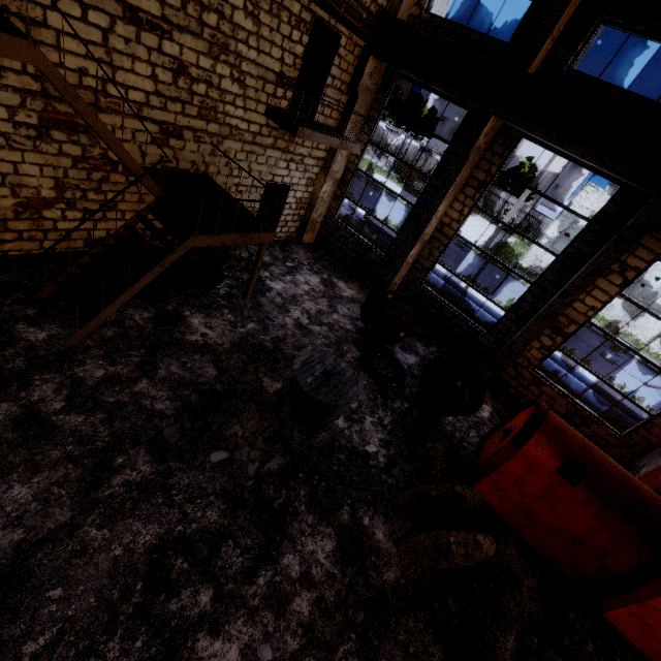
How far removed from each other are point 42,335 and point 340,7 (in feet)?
34.4

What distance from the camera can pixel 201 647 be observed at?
3957mm

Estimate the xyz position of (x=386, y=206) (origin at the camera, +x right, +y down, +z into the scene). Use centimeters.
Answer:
(463, -1023, 2717)

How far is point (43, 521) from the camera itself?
4211mm

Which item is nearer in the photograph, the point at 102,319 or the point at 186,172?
the point at 102,319

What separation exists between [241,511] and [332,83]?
1161 cm

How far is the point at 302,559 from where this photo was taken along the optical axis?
5082mm

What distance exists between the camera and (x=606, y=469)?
641 centimetres

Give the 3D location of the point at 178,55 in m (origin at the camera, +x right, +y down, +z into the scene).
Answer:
(-3.20, -5.79, 6.95)

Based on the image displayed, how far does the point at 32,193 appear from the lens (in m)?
6.76

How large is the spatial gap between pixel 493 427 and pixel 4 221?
42.0 feet

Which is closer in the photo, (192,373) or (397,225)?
(192,373)

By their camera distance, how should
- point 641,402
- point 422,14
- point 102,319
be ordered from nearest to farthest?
1. point 102,319
2. point 422,14
3. point 641,402

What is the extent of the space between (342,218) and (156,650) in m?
16.3

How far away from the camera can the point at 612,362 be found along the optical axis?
65.8ft

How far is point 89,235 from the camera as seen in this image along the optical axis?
8.08 metres

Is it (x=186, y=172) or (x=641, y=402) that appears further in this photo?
(x=641, y=402)

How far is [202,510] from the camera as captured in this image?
5016mm

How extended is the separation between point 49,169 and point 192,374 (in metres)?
5.06

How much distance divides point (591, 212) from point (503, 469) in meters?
28.9

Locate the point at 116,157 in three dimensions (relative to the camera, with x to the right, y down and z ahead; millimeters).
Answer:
(-4790, -3866, 7387)

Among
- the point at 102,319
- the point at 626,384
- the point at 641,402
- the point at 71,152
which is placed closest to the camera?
the point at 102,319

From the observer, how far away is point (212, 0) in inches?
266
